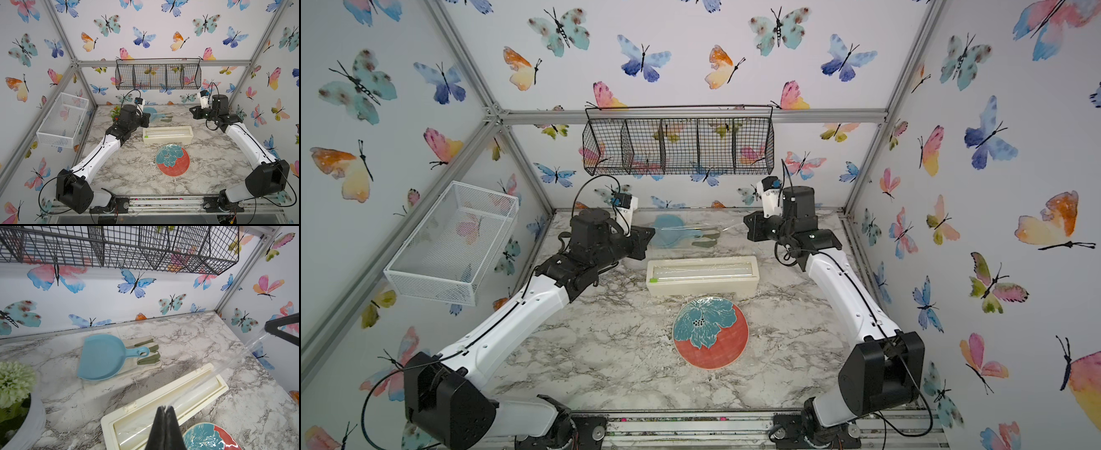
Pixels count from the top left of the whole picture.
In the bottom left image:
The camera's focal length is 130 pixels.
Operator: Estimate depth: pixel (151, 325).
Robot: 56.9 cm
Operator: Estimate depth: pixel (266, 270).
Robot: 54.5 cm
Operator: Estimate depth: pixel (42, 357).
Robot: 39.7 cm
Operator: Estimate depth: pixel (159, 304).
Robot: 57.1 cm
Operator: Estimate depth: pixel (233, 269).
Robot: 59.3 cm
Operator: Estimate depth: pixel (172, 341).
Robot: 53.7 cm
Operator: From pixel (159, 304), how far is pixel (42, 357)?
Robot: 44.1 cm
Operator: How far away from the viewer does pixel (147, 377) sit?
Robot: 41.8 cm
